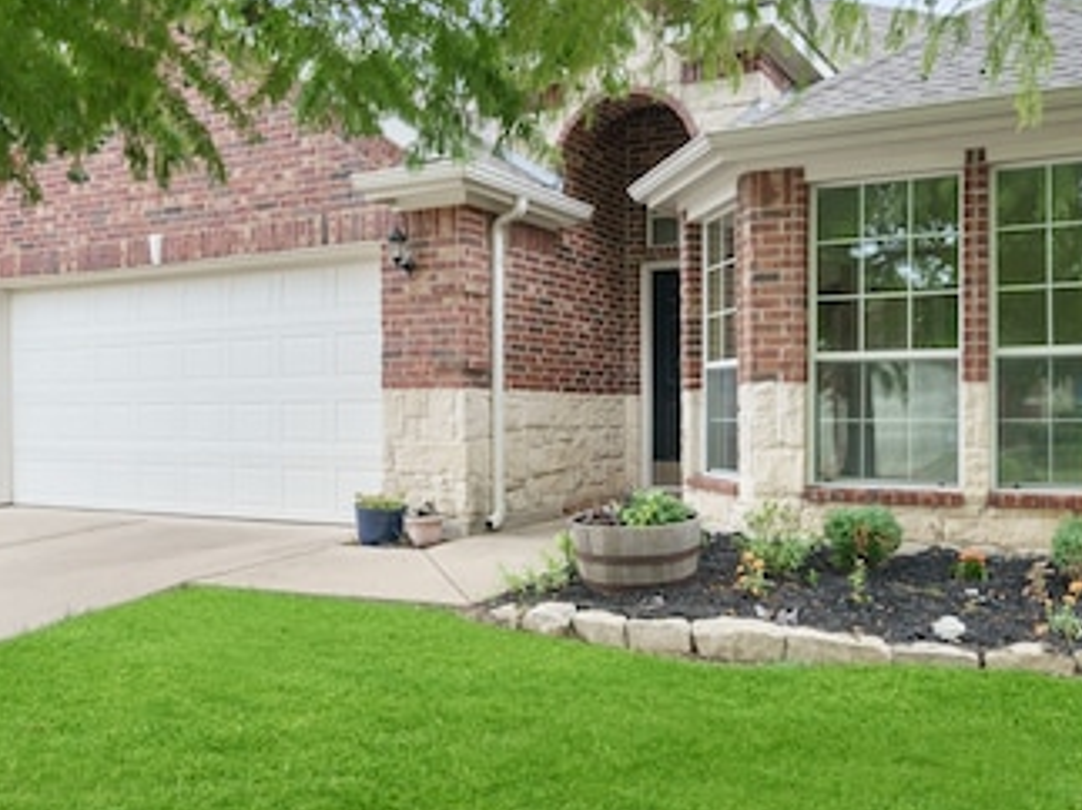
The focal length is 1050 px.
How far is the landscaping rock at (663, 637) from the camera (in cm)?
559.8
